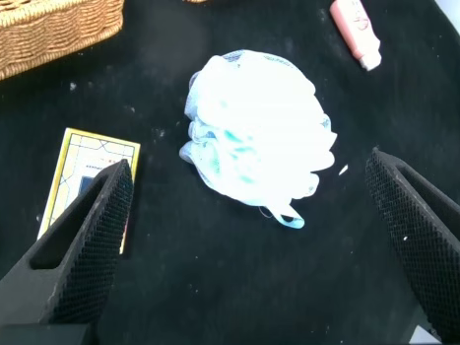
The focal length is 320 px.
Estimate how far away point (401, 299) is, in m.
0.382
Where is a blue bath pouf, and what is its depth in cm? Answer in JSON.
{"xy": [258, 128], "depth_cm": 25.5}
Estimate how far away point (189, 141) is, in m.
0.303
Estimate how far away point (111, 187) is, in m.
0.098
